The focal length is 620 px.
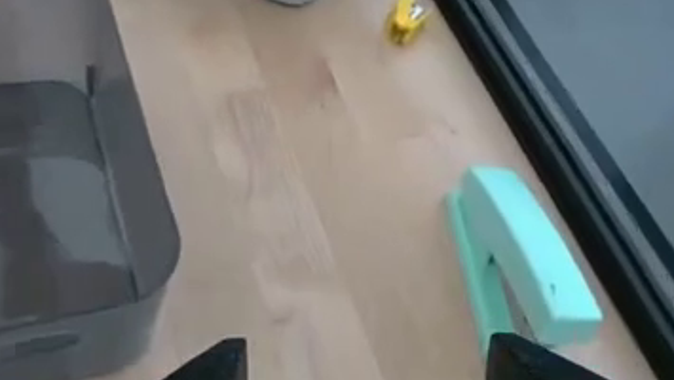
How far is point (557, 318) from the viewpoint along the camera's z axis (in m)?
0.273

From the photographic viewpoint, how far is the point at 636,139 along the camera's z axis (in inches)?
76.51

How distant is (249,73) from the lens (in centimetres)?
39.6

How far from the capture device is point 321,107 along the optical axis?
0.396m

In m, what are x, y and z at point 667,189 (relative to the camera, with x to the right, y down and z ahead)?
(0.961, 0.001, 1.843)

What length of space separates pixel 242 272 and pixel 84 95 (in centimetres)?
13.8

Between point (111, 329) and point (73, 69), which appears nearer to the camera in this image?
point (111, 329)

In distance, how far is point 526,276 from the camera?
29.4 cm

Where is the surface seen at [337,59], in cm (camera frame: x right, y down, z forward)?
(-0.1, -8.7, 42.7)

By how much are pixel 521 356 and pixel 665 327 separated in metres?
0.302

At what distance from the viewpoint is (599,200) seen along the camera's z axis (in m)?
0.388

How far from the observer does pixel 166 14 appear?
1.334ft

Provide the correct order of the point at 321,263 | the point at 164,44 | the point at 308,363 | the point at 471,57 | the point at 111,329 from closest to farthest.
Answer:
the point at 111,329
the point at 308,363
the point at 321,263
the point at 164,44
the point at 471,57

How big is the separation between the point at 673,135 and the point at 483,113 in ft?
6.058

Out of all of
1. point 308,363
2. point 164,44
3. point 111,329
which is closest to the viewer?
point 111,329

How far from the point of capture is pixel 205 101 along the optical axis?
0.372m

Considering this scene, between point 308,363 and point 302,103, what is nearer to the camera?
point 308,363

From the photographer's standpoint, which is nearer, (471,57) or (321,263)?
(321,263)

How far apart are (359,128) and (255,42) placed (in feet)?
0.301

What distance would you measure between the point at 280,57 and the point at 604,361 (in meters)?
0.270

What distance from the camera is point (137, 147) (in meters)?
0.258

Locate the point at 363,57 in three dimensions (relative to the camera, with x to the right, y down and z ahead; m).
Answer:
(0.017, -0.090, 0.436)

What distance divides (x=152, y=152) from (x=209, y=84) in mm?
155
